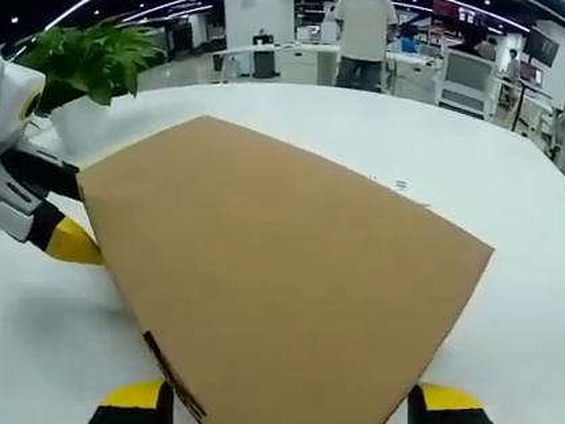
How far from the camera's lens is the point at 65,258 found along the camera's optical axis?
0.514ft

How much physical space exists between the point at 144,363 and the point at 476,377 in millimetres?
245

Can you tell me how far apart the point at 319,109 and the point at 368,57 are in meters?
2.032

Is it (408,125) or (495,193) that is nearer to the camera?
(495,193)

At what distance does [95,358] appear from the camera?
0.543ft

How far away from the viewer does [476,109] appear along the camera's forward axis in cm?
192.3

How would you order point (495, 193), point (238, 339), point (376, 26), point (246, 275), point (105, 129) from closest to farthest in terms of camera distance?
point (238, 339) < point (246, 275) < point (495, 193) < point (105, 129) < point (376, 26)

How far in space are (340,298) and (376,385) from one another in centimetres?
3.5

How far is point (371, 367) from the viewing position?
0.078 meters

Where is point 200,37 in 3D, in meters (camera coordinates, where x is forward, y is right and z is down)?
(5.208, -1.734, -3.870)

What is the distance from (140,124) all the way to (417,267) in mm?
699

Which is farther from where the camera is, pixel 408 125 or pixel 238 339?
pixel 408 125

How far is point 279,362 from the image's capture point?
0.267ft

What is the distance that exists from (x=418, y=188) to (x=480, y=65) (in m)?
2.291

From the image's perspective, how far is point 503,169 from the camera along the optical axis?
429 mm

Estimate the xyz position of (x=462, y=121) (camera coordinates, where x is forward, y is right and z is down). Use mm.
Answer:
(653, 490, -270)

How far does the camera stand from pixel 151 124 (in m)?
0.609

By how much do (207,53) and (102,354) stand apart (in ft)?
21.418

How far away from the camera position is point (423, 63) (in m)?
2.338

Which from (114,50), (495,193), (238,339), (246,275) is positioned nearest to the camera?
(238,339)

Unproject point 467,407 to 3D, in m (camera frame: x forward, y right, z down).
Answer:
(0.068, 0.068, 0.066)

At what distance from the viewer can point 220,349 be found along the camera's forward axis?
8.5 centimetres

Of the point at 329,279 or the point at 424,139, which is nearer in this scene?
the point at 329,279
